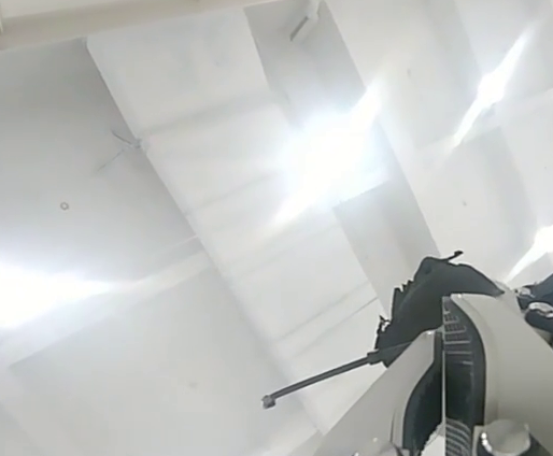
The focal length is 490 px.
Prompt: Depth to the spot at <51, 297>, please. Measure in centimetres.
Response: 269.4 centimetres

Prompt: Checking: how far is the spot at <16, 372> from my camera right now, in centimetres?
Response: 262.3 centimetres

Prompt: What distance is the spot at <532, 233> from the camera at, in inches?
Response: 149.8 inches

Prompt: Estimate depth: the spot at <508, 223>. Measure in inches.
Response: 148.2 inches

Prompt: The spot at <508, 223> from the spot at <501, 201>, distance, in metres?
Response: 0.190 metres

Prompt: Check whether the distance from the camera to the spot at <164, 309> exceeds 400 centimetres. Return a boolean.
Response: false

